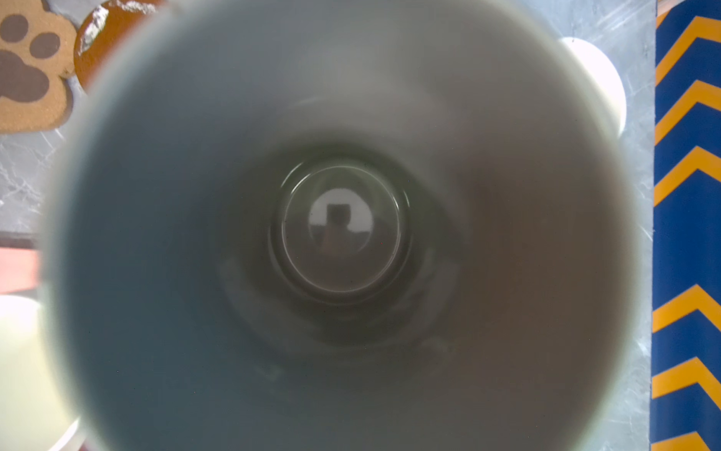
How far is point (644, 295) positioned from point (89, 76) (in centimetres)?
61.4

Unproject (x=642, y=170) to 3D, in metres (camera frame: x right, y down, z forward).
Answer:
(0.346, -0.064, 0.326)

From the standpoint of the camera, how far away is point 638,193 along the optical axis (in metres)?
0.324

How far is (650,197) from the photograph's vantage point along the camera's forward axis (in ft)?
1.075

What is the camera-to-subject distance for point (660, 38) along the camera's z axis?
33.8 cm

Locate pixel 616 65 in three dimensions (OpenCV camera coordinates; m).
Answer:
(0.316, -0.186, 0.324)

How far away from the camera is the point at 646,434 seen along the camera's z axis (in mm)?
319

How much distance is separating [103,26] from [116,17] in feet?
0.043

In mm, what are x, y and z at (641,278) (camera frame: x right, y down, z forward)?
(334, 59, 319)

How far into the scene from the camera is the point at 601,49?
0.320 m

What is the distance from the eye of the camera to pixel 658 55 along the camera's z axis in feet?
1.104

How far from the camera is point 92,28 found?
0.691ft

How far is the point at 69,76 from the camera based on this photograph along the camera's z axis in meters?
0.215

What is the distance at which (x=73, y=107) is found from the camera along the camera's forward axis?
217 millimetres
